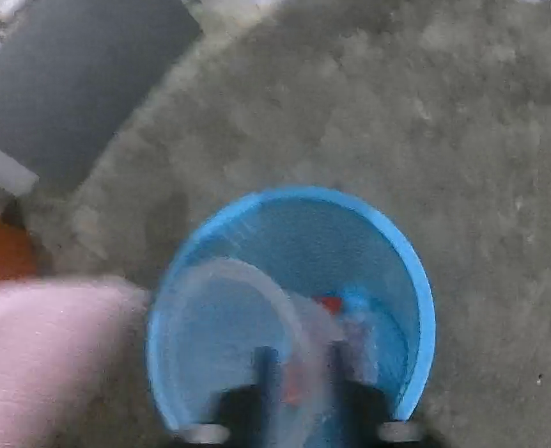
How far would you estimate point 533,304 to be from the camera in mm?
406

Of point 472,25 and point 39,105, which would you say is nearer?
point 472,25

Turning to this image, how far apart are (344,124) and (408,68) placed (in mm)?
168

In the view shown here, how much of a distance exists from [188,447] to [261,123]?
69.5cm

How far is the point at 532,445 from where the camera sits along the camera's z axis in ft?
1.092

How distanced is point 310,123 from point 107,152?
537 mm

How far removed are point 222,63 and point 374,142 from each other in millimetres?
464

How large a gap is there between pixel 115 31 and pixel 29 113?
0.269 m

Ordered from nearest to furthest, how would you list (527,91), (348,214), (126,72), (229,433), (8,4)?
(229,433), (348,214), (527,91), (8,4), (126,72)

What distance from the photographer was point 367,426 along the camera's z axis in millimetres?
74

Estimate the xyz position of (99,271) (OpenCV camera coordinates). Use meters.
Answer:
(-0.359, 0.090, 0.740)

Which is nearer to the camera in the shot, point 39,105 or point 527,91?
point 527,91

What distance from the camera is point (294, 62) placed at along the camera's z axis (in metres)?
0.772

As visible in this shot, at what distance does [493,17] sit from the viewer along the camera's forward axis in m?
0.630

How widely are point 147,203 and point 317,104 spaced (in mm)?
379

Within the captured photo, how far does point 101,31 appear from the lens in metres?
0.762

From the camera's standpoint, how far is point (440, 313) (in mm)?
452

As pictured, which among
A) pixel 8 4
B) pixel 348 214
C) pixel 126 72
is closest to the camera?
pixel 348 214

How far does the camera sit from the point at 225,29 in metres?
0.949

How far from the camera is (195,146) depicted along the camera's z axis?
0.772m

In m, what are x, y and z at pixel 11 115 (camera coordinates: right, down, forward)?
(-0.572, -0.249, 0.693)

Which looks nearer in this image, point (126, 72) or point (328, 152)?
point (328, 152)

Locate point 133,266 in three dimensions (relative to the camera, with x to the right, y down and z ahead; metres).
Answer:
(-0.267, 0.075, 0.702)
